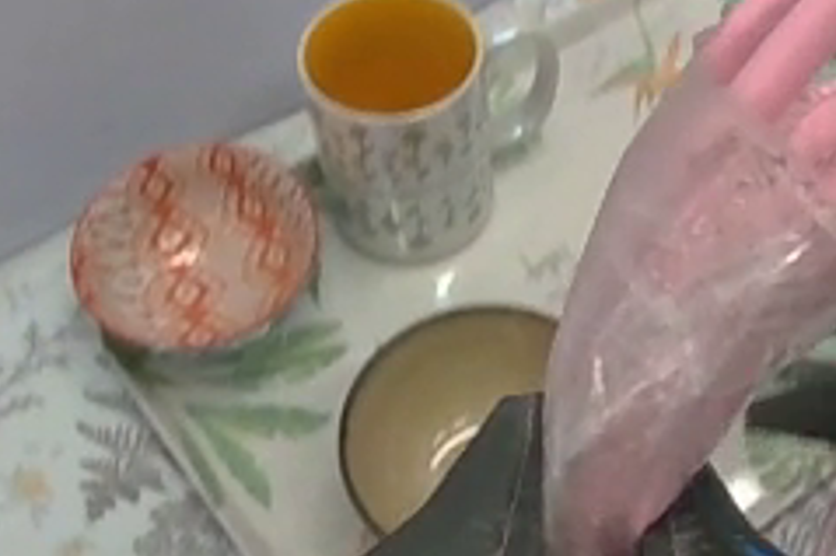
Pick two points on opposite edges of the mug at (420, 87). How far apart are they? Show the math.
True span ≈ 14.0 cm
Edge pixels: (356, 250), (455, 0)
Apparent span = sqrt((455 - 356)^2 + (250 - 0)^2) = 269 px
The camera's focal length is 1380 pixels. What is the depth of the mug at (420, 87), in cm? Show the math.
Depth = focal length * true span / apparent span = 1380 * 14.0 / 269 = 71.8 cm
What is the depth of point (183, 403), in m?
0.677
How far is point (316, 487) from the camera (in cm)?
65.8
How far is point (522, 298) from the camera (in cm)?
71.9
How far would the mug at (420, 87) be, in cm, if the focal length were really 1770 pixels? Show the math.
Depth = focal length * true span / apparent span = 1770 * 14.0 / 269 = 92.1 cm
